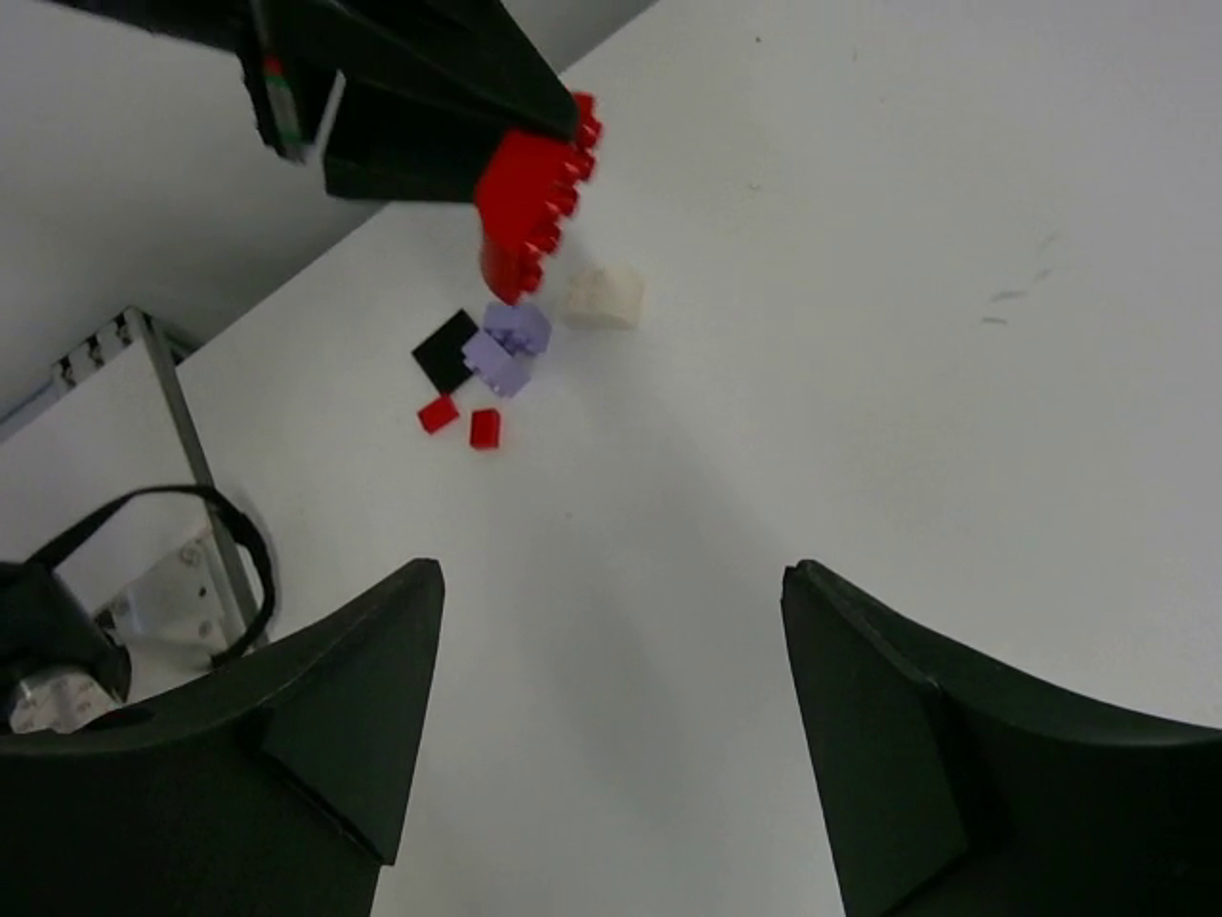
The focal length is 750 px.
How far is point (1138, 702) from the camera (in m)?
0.333
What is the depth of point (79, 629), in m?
0.366
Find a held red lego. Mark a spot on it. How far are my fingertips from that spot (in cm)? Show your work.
Where the fingertips would meet: pixel (610, 577), depth ≈ 14.9 cm
Held red lego: pixel (529, 203), depth ≈ 21.8 cm
Forward = object depth - fingertip depth = 21.8 - 14.9 = 6.9 cm
Right of the fingertips ≈ -2.5 cm
Down from the fingertips ≈ -9.8 cm
Straight-line distance = √(forward² + right² + down²) = √(6.9² + (-2.5)² + (-9.8)²) = 12.2 cm
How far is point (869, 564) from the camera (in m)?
0.386
